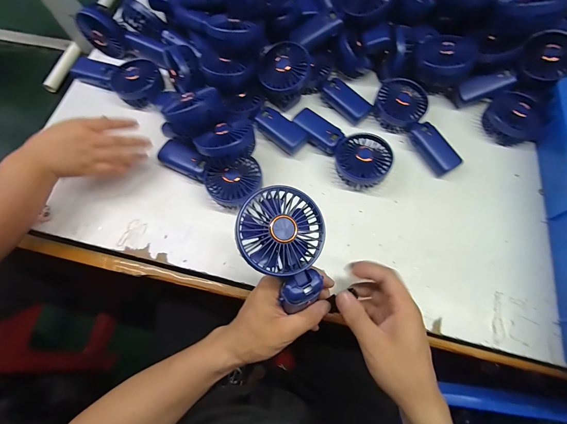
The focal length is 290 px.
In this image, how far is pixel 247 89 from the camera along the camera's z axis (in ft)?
1.634

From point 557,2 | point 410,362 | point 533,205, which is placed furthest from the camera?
point 533,205

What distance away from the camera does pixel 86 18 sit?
0.531 metres

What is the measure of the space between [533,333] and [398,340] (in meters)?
0.264

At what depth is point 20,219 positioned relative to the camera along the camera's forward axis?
16.18 inches

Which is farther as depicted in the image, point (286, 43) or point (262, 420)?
point (286, 43)

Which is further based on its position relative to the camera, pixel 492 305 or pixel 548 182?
pixel 548 182

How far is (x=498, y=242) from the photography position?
0.447 meters

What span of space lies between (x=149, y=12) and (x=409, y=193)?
577 mm

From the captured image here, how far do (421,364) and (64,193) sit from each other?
22.28 inches

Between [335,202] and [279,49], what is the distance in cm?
27.3

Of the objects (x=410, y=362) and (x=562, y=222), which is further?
(x=562, y=222)

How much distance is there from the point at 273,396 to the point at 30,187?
0.482 metres

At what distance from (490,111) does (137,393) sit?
654 mm

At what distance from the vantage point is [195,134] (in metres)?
0.431

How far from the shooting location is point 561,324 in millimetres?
402

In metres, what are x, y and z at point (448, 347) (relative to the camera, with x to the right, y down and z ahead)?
(0.225, 0.185, 0.401)

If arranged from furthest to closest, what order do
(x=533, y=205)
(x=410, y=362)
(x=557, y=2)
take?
(x=533, y=205) > (x=557, y=2) > (x=410, y=362)

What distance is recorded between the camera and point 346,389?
479mm

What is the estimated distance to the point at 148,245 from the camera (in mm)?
450

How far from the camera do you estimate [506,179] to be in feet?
1.580

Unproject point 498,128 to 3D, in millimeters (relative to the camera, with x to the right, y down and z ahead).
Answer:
(361, -140, 493)

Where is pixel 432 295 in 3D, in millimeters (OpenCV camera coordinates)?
(213, 120, 420)
